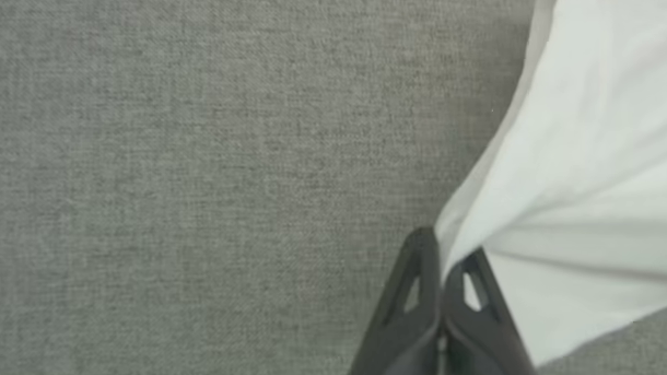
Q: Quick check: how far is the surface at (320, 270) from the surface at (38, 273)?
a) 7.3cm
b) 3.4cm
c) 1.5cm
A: a)
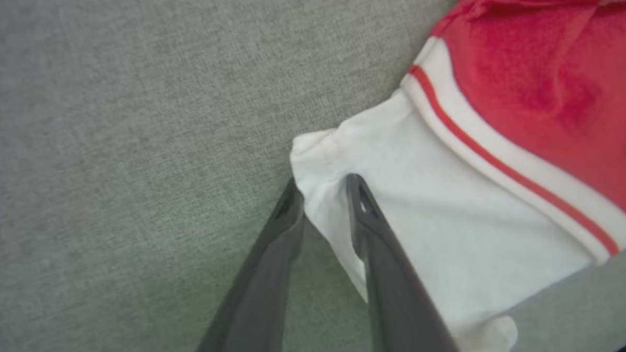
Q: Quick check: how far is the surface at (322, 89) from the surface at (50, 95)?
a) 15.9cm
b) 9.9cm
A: b)
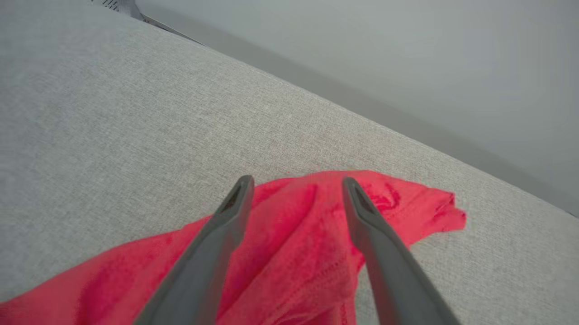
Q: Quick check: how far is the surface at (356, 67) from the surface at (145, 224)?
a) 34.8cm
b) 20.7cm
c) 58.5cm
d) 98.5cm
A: a)
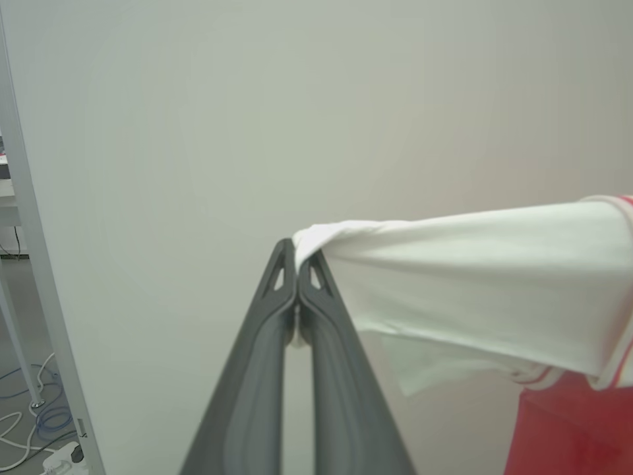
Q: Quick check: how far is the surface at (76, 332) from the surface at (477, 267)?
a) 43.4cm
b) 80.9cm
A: a)
